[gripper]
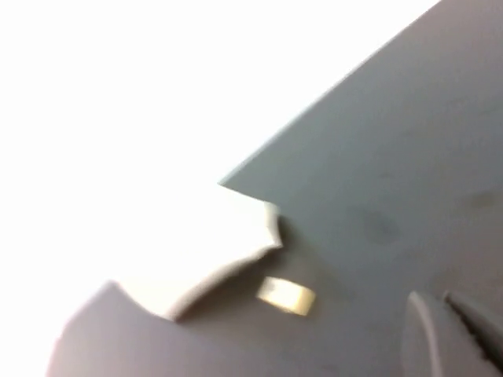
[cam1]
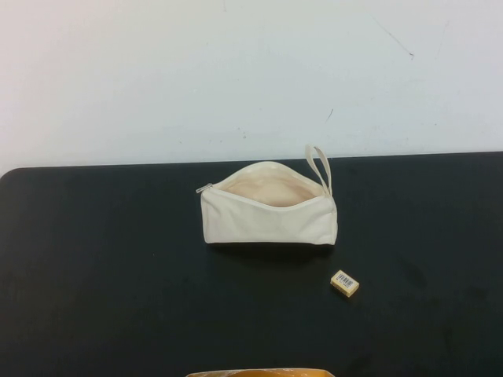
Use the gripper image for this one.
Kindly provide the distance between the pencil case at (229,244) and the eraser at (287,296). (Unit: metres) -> Best guess: 0.105 m.
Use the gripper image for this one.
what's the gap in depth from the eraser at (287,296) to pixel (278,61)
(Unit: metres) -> My estimate is 0.201 m.
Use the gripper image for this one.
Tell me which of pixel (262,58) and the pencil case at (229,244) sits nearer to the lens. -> I'd say the pencil case at (229,244).
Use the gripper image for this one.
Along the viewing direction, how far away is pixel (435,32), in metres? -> I'd estimate 0.482 m.
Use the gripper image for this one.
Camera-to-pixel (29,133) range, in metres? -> I'd estimate 0.687 m.
